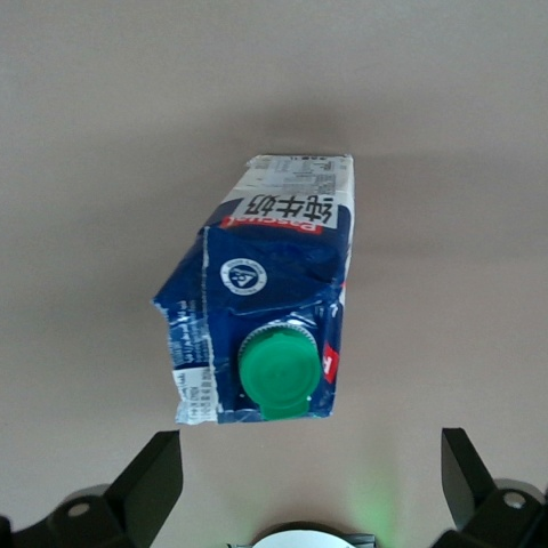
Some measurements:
**Please report the distance between the fingertips and the green cap.**
Around 1.1 inches.

